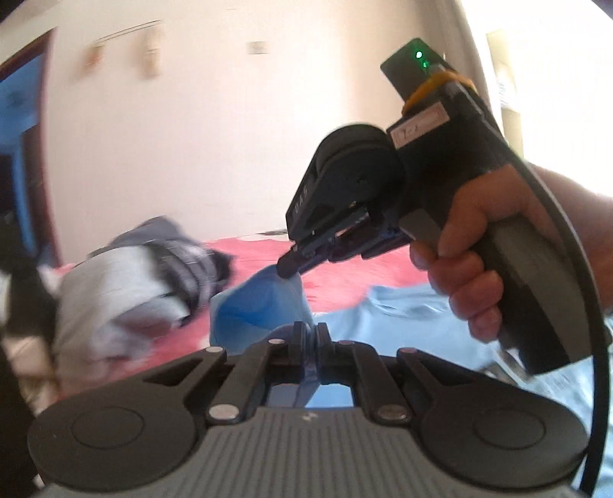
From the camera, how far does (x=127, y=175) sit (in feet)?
4.436

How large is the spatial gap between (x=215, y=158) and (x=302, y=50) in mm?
815

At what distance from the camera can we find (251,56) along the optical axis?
1278mm

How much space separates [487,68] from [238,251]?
1.665 meters

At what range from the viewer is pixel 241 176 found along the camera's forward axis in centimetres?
148.5

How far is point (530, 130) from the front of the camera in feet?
4.170

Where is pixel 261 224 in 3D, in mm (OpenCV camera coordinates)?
(-252, -217, 1585)

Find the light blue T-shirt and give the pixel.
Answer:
(264, 306)

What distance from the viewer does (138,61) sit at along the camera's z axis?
3.756ft

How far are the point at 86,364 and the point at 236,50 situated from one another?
1.676 meters

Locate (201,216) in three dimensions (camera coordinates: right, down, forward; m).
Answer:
(-0.588, -0.260, 1.508)

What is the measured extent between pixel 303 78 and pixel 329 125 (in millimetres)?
316

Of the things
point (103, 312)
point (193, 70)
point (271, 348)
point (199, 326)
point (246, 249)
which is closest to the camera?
point (271, 348)

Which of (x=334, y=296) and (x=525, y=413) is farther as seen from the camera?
(x=334, y=296)

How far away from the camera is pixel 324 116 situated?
1460mm

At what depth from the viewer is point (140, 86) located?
1.203 metres

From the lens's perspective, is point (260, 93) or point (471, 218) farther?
point (260, 93)

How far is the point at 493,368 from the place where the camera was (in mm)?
225
